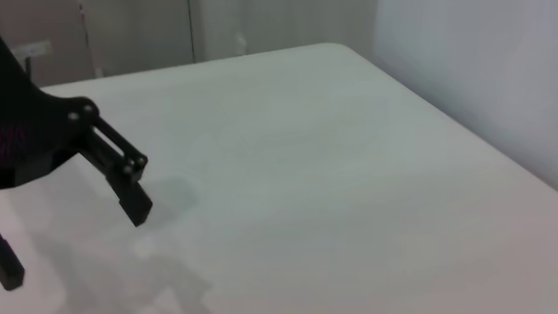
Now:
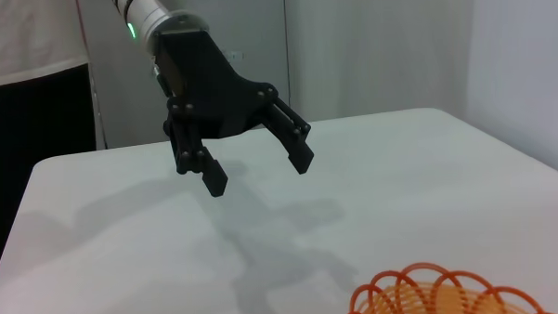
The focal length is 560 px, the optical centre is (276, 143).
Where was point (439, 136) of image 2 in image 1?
[344, 83]
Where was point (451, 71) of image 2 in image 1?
[359, 2]
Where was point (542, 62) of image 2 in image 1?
[460, 2]
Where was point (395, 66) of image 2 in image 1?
out of view
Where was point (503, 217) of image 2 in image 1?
[412, 199]
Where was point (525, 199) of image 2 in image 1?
[435, 171]
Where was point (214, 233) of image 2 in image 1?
[59, 242]
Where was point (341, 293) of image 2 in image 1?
out of view
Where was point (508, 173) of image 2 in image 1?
[417, 134]
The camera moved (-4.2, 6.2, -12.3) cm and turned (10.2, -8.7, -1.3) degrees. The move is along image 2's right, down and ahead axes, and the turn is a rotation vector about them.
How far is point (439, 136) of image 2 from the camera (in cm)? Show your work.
Same point in image 1: (344, 83)
Lens distortion: small
With the camera's turn undone = (344, 83) rotated by (-10.2, 8.7, 1.3) degrees = (433, 185)
Parallax in y = 185 − 136 = 49 px
Pixels from centre = 185 − 143 = 42 px
Depth = (focal length × move down − pixels from centre × move ahead) ÷ parallax = (560 × 6.2 − 42 × (-12.3)) ÷ 49 = (3472 − (-516.6)) ÷ 49 = 3988.6 ÷ 49 = 81.4 cm
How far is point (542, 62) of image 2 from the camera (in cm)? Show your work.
Same point in image 1: (460, 2)
Lens distortion: small
With the camera's turn undone = (460, 2) rotated by (-10.2, 8.7, 1.3) degrees = (555, 104)
Parallax in y = 104 − 62 = 42 px
Pixels from centre = 104 − 143 = -39 px
Depth = (focal length × move down − pixels from centre × move ahead) ÷ parallax = (560 × 6.2 − (-39) × (-12.3)) ÷ 42 = (3472 − 479.7) ÷ 42 = 2992.3 ÷ 42 = 71.2 cm
